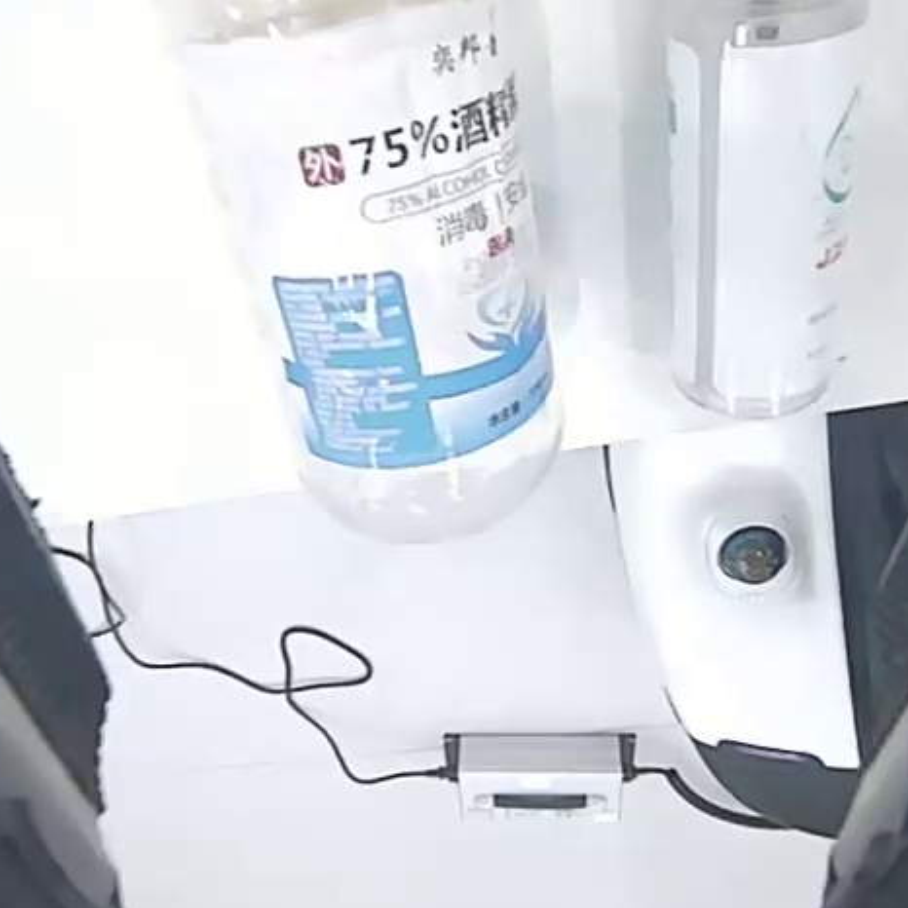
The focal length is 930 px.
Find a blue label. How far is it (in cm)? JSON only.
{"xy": [373, 406], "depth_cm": 19.0}
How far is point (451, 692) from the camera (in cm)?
134.1
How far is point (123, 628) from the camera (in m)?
1.273
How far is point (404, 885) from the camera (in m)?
1.602
